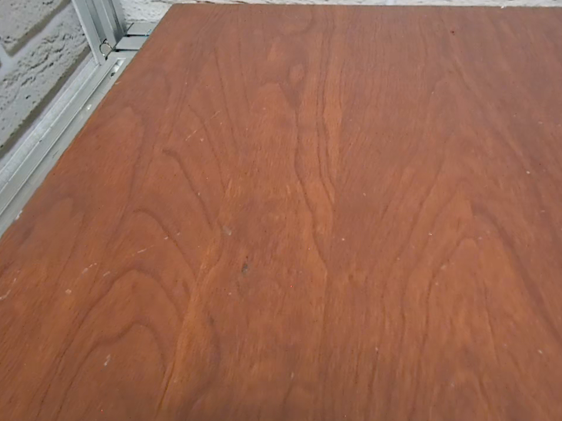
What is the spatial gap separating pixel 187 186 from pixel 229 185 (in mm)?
26

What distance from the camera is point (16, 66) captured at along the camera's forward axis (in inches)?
13.23

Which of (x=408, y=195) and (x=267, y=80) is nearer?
(x=408, y=195)

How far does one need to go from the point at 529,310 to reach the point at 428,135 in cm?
12.3

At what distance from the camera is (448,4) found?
0.389 m

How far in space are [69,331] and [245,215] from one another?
0.104 m

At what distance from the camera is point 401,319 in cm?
17.8

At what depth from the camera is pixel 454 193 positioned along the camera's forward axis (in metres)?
0.228

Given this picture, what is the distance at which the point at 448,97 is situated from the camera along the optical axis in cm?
28.9

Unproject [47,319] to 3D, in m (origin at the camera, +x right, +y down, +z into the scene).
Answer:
(-0.116, 0.051, 0.191)

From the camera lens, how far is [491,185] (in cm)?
22.9

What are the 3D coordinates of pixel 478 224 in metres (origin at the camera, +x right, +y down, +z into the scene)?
(0.105, 0.007, 0.212)

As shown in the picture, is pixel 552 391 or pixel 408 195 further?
pixel 408 195

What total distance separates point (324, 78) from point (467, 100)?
0.104 meters

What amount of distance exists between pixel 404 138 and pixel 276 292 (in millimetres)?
135

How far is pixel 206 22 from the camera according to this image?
392 millimetres

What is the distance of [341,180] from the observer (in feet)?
0.788

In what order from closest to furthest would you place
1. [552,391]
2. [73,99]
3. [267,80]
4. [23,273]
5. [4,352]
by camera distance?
[552,391], [4,352], [23,273], [267,80], [73,99]

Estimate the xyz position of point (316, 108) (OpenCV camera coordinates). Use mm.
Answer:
(25, -67, 290)

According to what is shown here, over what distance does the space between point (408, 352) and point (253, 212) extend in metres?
0.109

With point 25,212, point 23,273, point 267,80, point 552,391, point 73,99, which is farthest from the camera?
point 73,99

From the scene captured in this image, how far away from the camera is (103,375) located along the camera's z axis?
0.170 m

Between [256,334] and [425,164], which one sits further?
[425,164]
